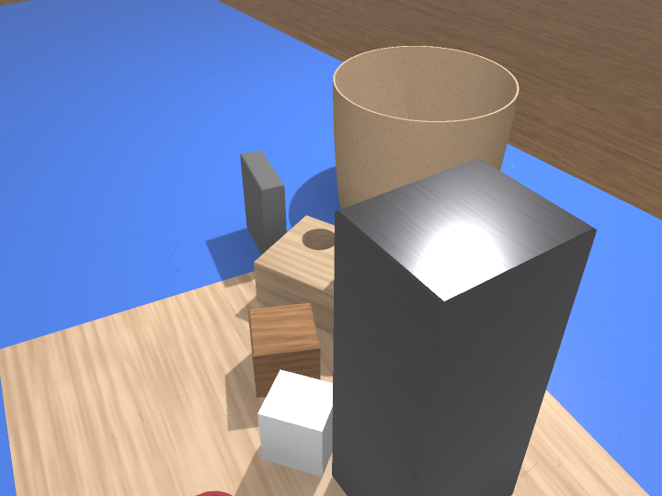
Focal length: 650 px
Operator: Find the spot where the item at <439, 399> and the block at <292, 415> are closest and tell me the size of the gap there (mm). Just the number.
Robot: 4
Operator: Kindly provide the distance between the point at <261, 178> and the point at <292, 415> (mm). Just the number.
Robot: 171
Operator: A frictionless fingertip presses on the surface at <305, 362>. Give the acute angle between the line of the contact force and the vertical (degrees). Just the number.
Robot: 90
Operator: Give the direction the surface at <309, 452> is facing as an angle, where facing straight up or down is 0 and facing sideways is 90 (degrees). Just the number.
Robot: 90
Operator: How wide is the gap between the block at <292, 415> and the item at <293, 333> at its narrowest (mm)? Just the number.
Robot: 13
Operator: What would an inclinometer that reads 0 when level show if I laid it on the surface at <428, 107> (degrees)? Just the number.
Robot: 87
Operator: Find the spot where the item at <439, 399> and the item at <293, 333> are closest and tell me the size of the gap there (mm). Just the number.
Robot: 48
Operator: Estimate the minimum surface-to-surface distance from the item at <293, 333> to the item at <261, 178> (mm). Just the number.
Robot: 79
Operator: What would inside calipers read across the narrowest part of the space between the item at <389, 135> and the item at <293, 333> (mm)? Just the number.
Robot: 116
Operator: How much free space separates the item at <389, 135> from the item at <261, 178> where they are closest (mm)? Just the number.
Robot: 55
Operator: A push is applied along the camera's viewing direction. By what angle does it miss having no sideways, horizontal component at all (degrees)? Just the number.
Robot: 52
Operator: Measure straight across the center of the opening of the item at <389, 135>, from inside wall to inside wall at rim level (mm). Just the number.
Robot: 127
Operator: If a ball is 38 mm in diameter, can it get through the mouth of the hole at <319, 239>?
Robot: no
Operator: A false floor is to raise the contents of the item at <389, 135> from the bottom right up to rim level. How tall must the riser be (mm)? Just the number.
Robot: 94
